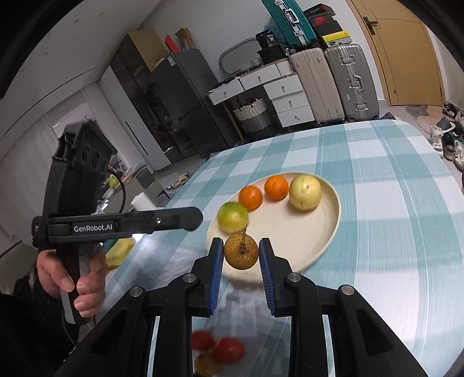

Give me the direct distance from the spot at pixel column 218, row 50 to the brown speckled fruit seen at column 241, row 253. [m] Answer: 2.69m
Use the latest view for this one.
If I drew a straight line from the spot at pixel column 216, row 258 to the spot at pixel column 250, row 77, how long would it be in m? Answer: 1.90m
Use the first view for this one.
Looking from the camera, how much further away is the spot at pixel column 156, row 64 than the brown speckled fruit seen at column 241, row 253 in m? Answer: 1.66m
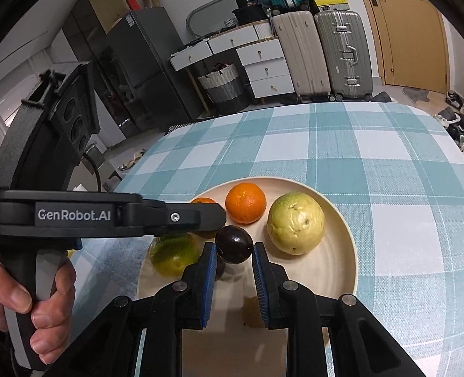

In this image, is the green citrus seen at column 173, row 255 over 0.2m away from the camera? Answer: no
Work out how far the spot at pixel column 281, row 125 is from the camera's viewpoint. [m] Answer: 0.34m
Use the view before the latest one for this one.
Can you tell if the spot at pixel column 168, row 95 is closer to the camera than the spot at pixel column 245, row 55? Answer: no
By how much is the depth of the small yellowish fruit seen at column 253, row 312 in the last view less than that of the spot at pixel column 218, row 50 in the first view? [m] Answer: 1.66m
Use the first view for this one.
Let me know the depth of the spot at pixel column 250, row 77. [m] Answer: 1.49m
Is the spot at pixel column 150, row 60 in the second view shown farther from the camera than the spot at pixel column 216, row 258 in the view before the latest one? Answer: yes
